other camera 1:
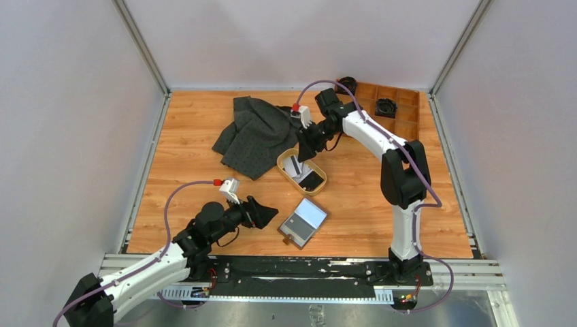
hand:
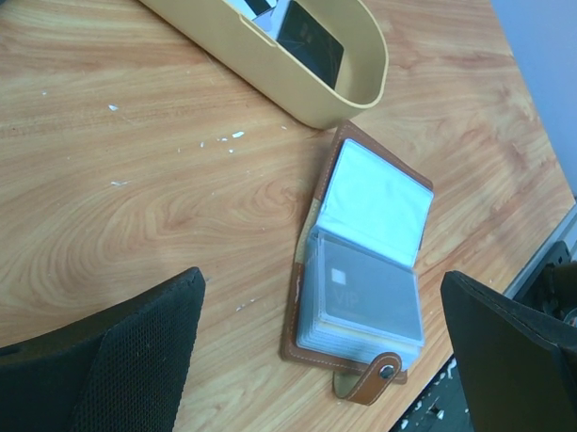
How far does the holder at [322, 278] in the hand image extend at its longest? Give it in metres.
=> 0.163
